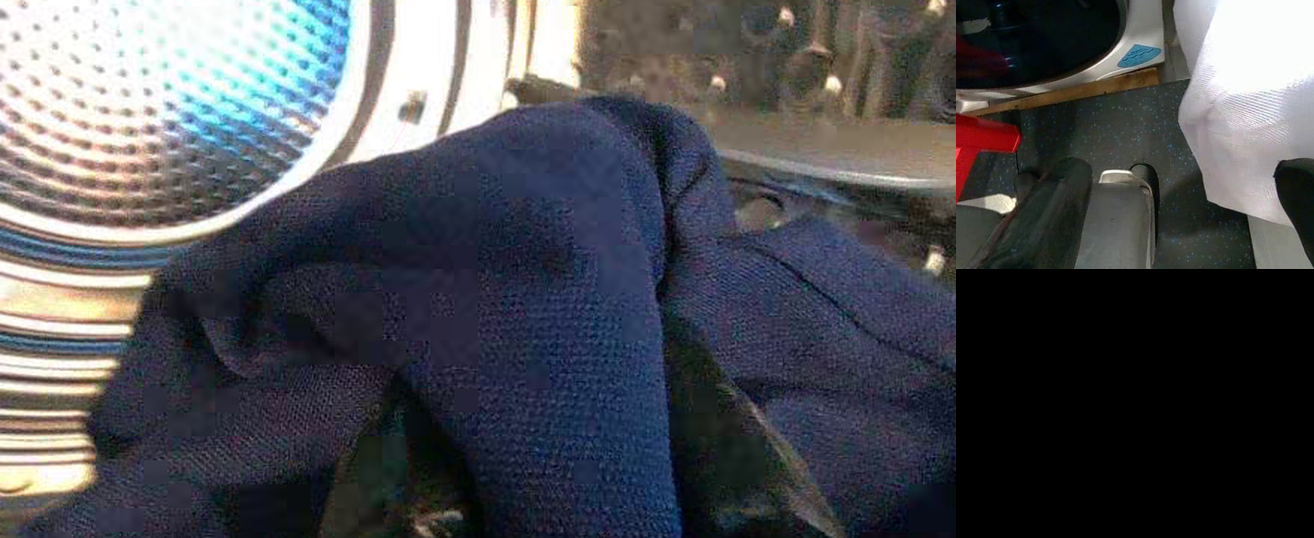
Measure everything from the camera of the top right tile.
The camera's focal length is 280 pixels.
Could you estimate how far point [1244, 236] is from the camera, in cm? The depth is 57.7 cm.
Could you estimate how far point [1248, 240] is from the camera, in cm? The depth is 57.6 cm.
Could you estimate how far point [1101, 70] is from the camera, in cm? The depth is 63.5 cm.
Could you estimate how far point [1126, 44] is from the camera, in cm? The depth is 53.3 cm.
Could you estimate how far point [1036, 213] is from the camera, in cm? The depth is 6.4 cm.
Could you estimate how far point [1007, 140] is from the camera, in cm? The depth is 61.9 cm.
